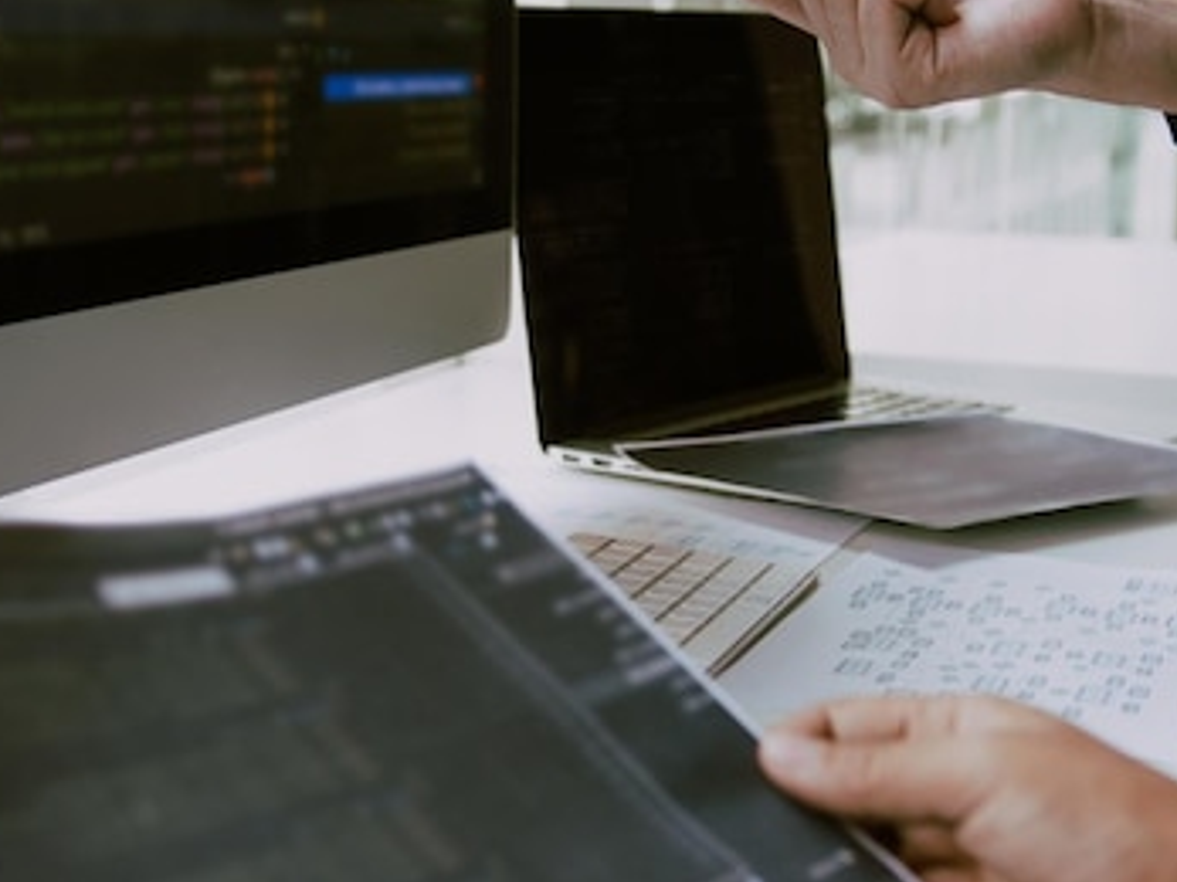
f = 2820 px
The Euclidean distance from the white paper with handwriting located at (1009, 639) to the laptop located at (741, 293) measures 0.38m.
The physical length of the laptop located at (741, 293) comes to roughly 0.31m.
Of the laptop located at (741, 293) and the white paper with handwriting located at (1009, 639), the more remote from the camera is the laptop.
